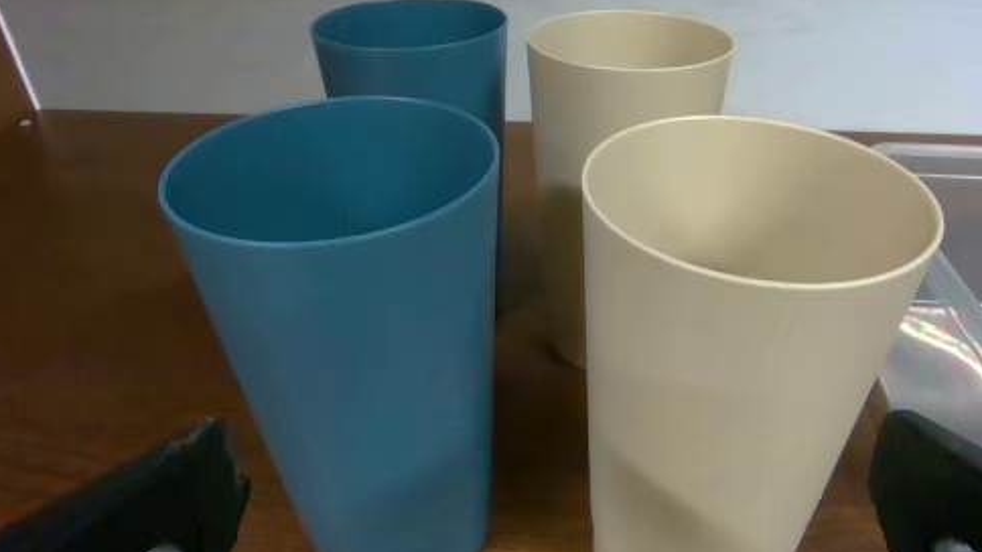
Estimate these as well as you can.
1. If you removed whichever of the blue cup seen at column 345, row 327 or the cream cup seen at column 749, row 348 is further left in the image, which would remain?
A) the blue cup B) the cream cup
B
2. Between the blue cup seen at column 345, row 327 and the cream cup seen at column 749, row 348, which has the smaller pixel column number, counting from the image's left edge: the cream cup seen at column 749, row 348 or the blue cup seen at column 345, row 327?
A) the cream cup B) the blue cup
B
